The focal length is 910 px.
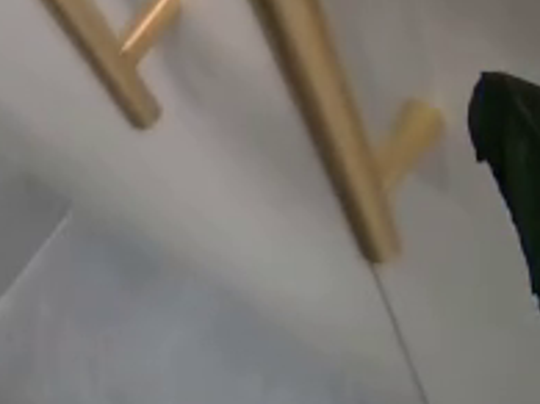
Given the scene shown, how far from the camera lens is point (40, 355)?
0.89 metres

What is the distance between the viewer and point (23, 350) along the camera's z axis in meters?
0.89

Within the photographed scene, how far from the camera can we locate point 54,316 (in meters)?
0.90

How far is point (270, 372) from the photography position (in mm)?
837

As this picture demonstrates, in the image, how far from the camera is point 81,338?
2.913 feet
